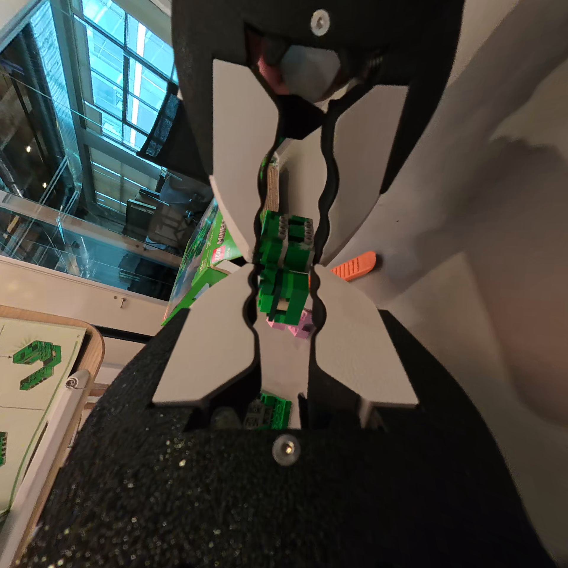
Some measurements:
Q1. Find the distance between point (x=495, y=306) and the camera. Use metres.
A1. 0.113 m

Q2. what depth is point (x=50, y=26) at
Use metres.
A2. 2.967 m

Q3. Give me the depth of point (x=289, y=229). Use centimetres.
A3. 15.7 cm

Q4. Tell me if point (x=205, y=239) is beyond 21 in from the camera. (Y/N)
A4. N

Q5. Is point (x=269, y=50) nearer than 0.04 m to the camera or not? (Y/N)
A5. N

